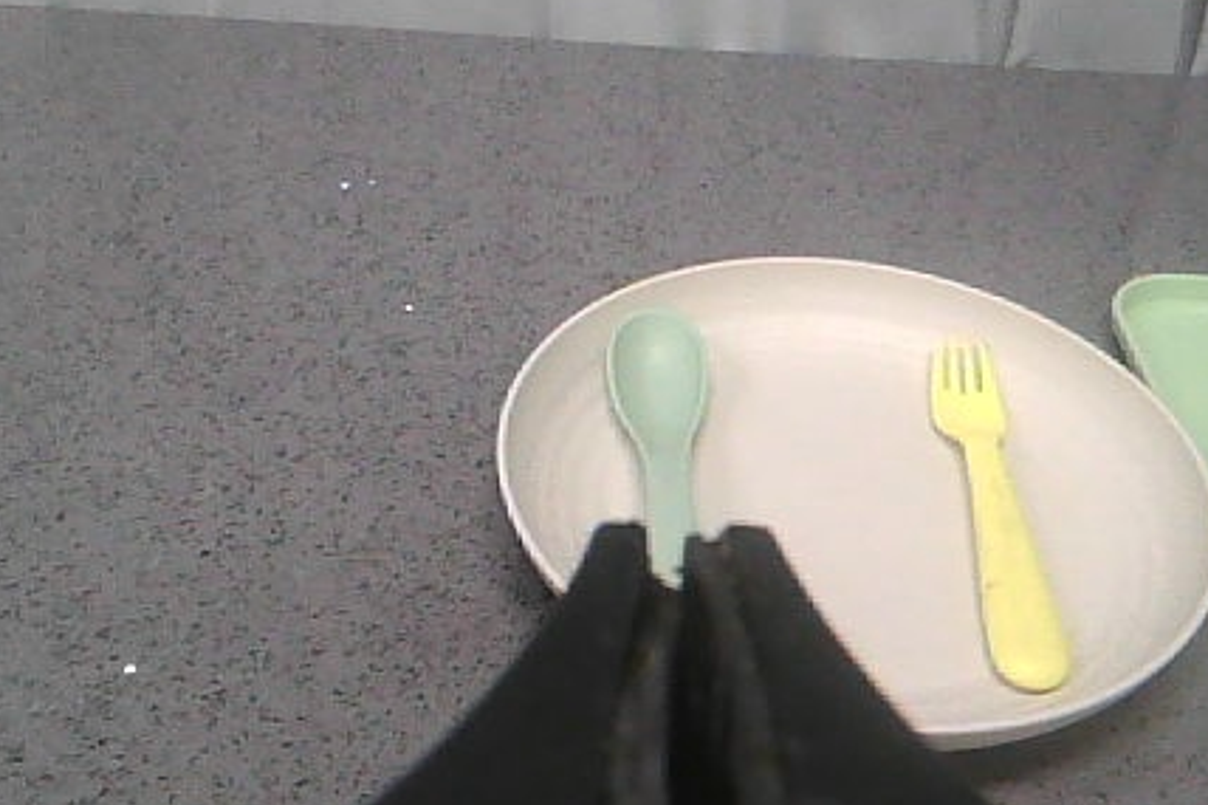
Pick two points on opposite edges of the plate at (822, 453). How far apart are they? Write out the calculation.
Physical size ≈ 22.1 cm
Edges: (540, 345), (1200, 617)
Size in pixels = √((1200 - 540)² + (617 - 345)²) = 714 px
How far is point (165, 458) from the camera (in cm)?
45.2
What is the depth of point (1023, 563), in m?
0.42
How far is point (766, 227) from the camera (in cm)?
61.1
